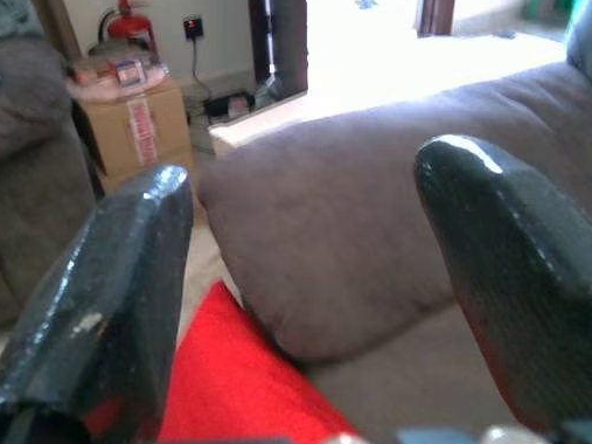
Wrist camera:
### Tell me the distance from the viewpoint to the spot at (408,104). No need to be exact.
63 centimeters

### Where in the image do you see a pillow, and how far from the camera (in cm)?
(230,386), 47 centimeters

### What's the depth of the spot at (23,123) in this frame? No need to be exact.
78 centimeters

